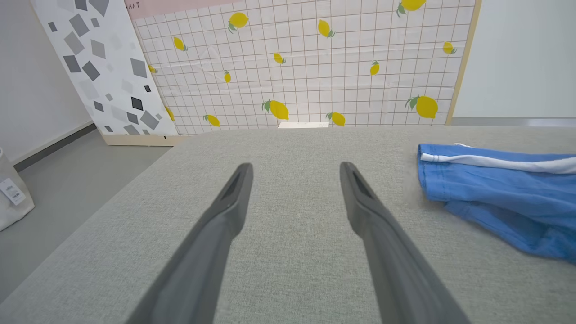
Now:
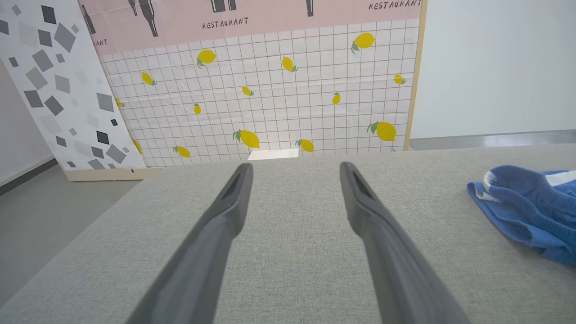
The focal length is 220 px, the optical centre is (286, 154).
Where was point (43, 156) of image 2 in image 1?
[84, 120]
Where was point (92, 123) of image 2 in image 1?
[127, 88]
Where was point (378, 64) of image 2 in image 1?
[426, 30]
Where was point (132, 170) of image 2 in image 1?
[165, 136]
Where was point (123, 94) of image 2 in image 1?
[156, 60]
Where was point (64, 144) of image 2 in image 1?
[101, 109]
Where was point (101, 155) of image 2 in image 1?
[135, 121]
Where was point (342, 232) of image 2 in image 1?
[390, 204]
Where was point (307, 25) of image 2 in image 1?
out of view
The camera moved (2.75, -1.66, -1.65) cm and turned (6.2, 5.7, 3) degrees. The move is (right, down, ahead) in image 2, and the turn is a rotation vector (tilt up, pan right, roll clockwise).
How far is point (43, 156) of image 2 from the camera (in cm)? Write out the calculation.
Same point in image 1: (84, 120)
Lens distortion: too large to triangulate
Estimated depth: about 149.7 cm
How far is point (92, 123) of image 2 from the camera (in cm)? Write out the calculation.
Same point in image 1: (127, 88)
Lens distortion: too large to triangulate
Estimated depth: about 106.3 cm
